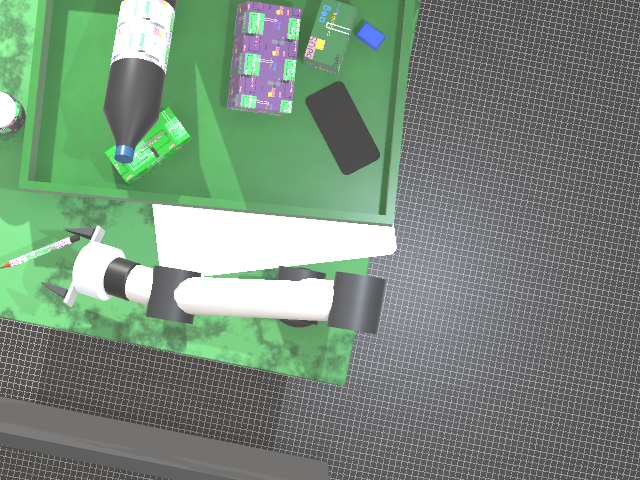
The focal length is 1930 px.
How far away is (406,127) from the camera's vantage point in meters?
3.903

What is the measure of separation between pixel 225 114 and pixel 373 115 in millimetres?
242

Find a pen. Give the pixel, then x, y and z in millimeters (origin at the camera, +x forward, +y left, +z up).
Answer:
(42, 251), at (3058, 440, -18)

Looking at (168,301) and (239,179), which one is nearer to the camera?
(168,301)

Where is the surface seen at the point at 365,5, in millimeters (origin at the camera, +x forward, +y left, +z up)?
(3158, -75, 384)

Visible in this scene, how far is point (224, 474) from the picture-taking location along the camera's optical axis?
3.067 m

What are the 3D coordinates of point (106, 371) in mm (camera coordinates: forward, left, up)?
(3879, 430, -265)

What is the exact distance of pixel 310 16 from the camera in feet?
10.356

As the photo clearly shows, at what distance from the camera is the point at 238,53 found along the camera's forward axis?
10.137ft

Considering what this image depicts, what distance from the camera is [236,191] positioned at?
3.143m

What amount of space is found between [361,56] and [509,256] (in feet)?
2.846

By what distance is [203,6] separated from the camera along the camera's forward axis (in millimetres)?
3158

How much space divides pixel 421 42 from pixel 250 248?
931 millimetres

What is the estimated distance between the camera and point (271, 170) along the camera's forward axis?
123.79 inches

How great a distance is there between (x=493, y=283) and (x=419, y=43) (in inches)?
20.04

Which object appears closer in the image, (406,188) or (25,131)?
(25,131)

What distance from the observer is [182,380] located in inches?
152.67

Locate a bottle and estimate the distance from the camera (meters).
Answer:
[138,72], 3.003 meters
